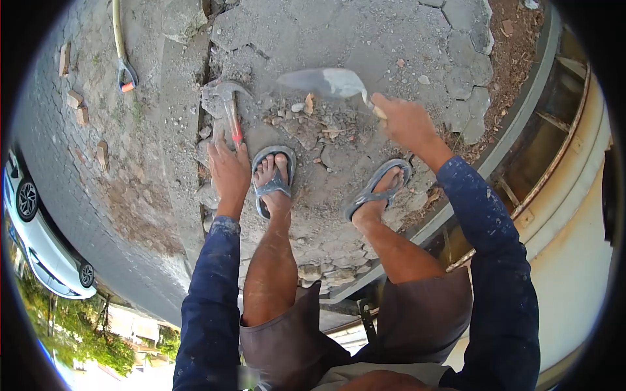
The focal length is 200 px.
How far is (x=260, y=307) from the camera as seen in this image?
25.3cm

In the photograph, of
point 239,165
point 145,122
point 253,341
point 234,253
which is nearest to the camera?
point 253,341

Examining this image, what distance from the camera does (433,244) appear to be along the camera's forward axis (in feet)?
4.963

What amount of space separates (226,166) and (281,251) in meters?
0.204

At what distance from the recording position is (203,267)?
0.280 metres

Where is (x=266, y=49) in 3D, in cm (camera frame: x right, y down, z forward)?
(-9.7, -30.5, 32.7)

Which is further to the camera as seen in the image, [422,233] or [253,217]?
[422,233]

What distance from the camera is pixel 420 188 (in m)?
0.622

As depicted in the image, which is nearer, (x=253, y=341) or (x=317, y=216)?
(x=253, y=341)

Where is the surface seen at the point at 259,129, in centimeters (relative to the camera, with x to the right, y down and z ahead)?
(-13.5, -16.8, 47.5)

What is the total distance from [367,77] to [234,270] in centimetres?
47.9

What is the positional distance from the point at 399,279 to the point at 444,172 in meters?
0.223

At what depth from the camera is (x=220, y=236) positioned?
0.315 meters

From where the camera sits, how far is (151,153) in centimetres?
77.2

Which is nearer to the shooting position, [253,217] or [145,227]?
[253,217]

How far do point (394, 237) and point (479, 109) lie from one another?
1.514 feet

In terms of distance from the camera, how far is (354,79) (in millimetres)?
329

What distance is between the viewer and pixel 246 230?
76.4 centimetres

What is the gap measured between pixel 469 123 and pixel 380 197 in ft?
1.198

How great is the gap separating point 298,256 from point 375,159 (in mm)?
594

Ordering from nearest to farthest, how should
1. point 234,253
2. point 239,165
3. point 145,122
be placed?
1. point 234,253
2. point 239,165
3. point 145,122

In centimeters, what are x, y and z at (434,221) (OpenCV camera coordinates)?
(56.9, 12.0, 81.3)

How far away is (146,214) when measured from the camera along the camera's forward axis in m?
1.113
